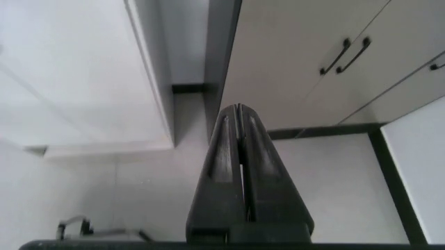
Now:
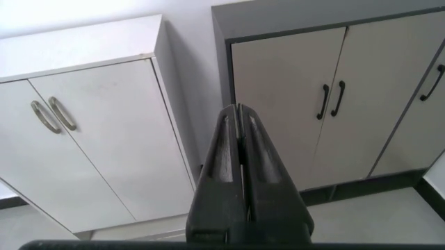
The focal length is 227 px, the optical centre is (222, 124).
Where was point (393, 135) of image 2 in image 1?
[379, 95]
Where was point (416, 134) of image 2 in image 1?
[399, 96]
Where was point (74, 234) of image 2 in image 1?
[27, 149]
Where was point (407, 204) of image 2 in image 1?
[358, 150]
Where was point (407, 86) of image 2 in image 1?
[425, 53]
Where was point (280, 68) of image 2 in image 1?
[306, 11]
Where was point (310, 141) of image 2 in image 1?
[301, 91]
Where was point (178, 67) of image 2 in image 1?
out of view
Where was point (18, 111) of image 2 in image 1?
out of view
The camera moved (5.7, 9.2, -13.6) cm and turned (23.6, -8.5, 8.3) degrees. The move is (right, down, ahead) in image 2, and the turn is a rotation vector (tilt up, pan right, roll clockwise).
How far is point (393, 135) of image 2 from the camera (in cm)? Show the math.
Same point in image 1: (379, 95)
Lens distortion: small
With the camera's turn undone = (379, 95) rotated by (-23.6, 8.5, -8.3) degrees = (438, 164)
Disparity in x = 438 - 393 = 45 px
Pixels from centre = 438 - 222 = 216 px
Depth = (focal length · move right - pixels from centre · move ahead) / disparity = (227 · 5.7 - 216 · (-13.6)) / 45 = (1293.9 - (-2937.6)) / 45 = 4231.5 / 45 = 94.0 cm
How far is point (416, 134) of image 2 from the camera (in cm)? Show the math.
Same point in image 1: (399, 96)
Lens distortion: small
With the camera's turn undone = (399, 96) rotated by (-23.6, 8.5, -8.3) degrees = (463, 161)
Disparity in x = 463 - 416 = 47 px
Pixels from centre = 463 - 222 = 241 px
Depth = (focal length · move right - pixels from centre · move ahead) / disparity = (227 · 5.7 - 241 · (-13.6)) / 47 = (1293.9 - (-3277.6)) / 47 = 4571.5 / 47 = 97.3 cm
